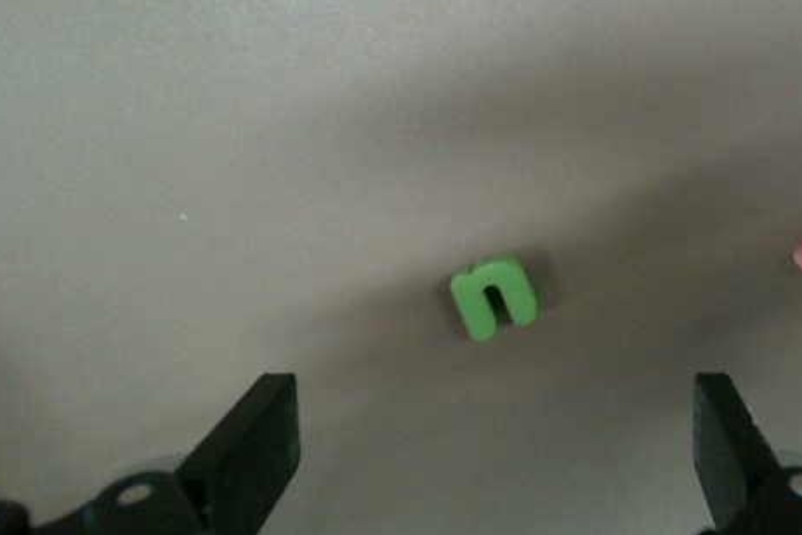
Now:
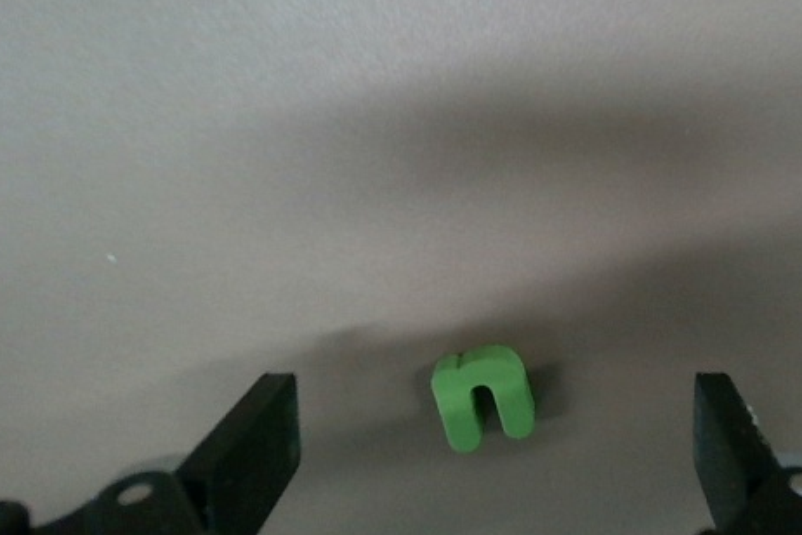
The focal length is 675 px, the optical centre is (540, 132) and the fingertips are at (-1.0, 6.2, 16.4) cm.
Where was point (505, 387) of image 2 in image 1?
[510, 286]
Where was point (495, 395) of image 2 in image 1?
[503, 293]
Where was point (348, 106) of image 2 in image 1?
[358, 75]
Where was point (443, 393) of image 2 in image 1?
[460, 293]
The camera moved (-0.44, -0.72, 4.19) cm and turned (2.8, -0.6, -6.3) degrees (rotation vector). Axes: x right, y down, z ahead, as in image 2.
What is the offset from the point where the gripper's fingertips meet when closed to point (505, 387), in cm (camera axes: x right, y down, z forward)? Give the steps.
Match in image 1: (510, 286)
Lens distortion: small
With the camera's turn undone = (510, 286) rotated by (-2.8, 0.6, 6.3) degrees = (498, 317)
Shift in y = 317 - 387 = -70 px
Pixels from centre = 317 - 132 = 185 px
Depth = (focal length * move down - pixels from centre * move ahead) / shift = (675 * (-0.72) - 185 * 4.19) / (-70) = (-486 - 775.15) / (-70) = -1261.15 / (-70) = 18.0 cm
Right of the camera = (x - centre x) * depth / focal length = (505 - 540) * 18.0 / 675 = -0.9 cm
Down from the camera = (y - centre y) * depth / focal length = (387 - 132) * 18.0 / 675 = 6.8 cm
Offset = (right, down, depth) - fingertips = (-0.9, 6.8, 18.0) - (-1.0, 6.2, 16.4) = (0.1, 0.6, 1.6) cm
Between the fingers? no
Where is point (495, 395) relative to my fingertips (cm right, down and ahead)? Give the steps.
Match in image 1: (503, 293)
Lens distortion: small
With the camera's turn undone = (503, 293) rotated by (-2.8, 0.6, 6.3) degrees = (490, 323)
Shift in y = 323 - 395 = -72 px
Pixels from centre = 323 - 132 = 191 px
Depth = (focal length * move down - pixels from centre * move ahead) / shift = (675 * (-0.72) - 191 * 4.19) / (-72) = (-486 - 800.29) / (-72) = -1286.29 / (-72) = 17.9 cm
Right of the camera = (x - centre x) * depth / focal length = (495 - 540) * 17.9 / 675 = -1.2 cm
Down from the camera = (y - centre y) * depth / focal length = (395 - 132) * 17.9 / 675 = 7.0 cm
Offset = (right, down, depth) - fingertips = (-1.2, 7.0, 17.9) - (-1.0, 6.2, 16.4) = (-0.2, 0.8, 1.5) cm
Between the fingers? maybe
